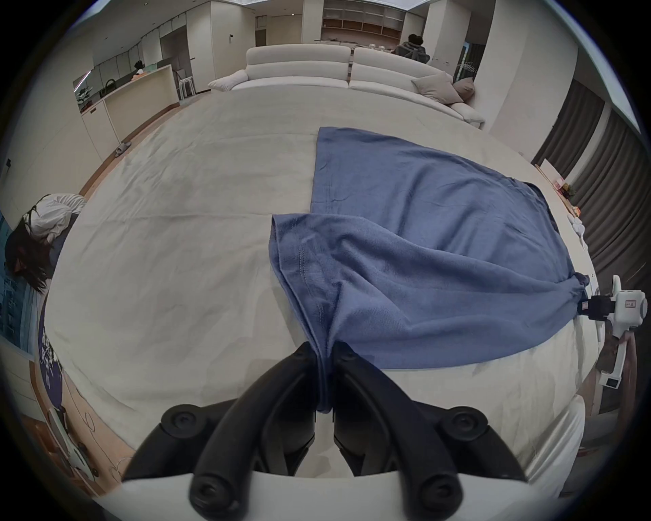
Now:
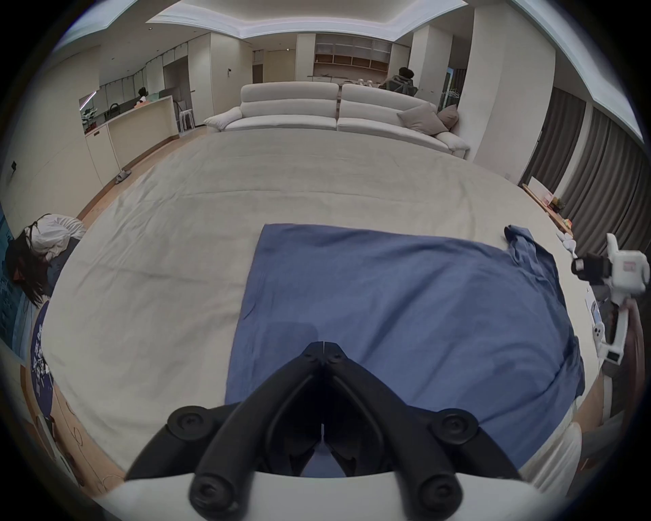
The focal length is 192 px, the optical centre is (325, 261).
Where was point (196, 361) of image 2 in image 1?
[238, 305]
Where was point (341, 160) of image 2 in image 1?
[368, 114]
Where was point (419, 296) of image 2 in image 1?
[463, 239]
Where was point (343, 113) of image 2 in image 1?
[355, 76]
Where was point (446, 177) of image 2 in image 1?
[468, 142]
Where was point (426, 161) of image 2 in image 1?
[448, 126]
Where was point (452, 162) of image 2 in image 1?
[471, 131]
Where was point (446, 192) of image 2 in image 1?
[470, 155]
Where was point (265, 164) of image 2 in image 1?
[291, 113]
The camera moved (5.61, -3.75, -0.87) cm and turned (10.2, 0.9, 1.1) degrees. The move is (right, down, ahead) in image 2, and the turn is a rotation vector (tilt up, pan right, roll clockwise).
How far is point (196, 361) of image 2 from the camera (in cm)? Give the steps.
Match in image 1: (238, 305)
Lens distortion: too large to triangulate
Estimated depth ~ 15.3 cm
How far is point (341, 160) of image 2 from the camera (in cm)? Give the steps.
Match in image 1: (368, 114)
Lens distortion: too large to triangulate
Estimated depth ~ 47.2 cm
